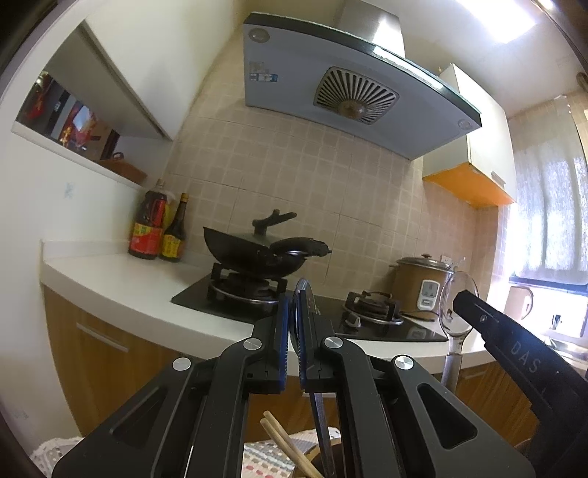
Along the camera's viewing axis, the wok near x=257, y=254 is 520 mm out.
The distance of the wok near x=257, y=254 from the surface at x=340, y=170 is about 660 mm.
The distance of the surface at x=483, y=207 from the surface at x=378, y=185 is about 819 mm.
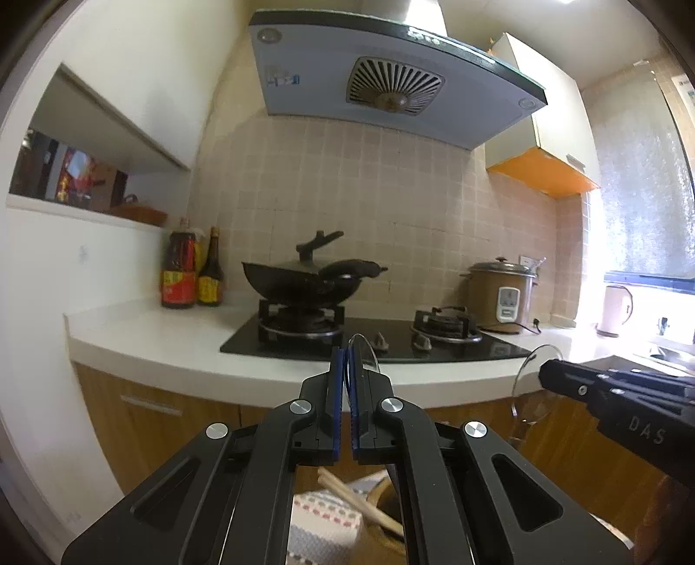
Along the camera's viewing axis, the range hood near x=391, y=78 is 658 mm out.
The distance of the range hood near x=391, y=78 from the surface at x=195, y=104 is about 711 mm.
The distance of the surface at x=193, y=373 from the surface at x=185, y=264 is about 508 mm.
